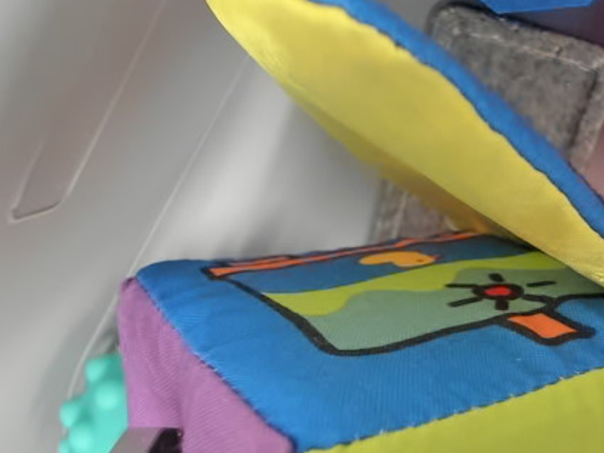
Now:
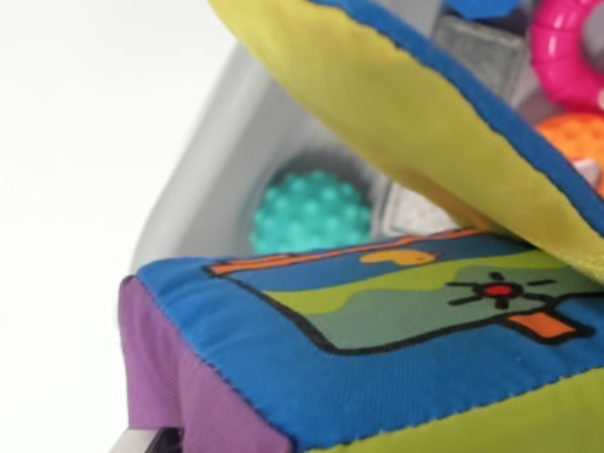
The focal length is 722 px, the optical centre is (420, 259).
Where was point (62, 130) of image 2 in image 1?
out of view
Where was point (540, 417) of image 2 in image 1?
moved
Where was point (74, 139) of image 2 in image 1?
out of view
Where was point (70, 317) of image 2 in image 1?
out of view
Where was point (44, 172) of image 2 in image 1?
out of view
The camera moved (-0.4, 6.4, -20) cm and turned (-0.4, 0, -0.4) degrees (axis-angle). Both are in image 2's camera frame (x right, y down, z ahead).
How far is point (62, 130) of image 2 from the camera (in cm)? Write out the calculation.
Match in image 1: out of view, so can't triangulate
Depth ≈ 43.8 cm
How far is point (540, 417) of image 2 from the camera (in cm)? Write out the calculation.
Match in image 1: it moved, so can't triangulate
Depth ≈ 8.6 cm
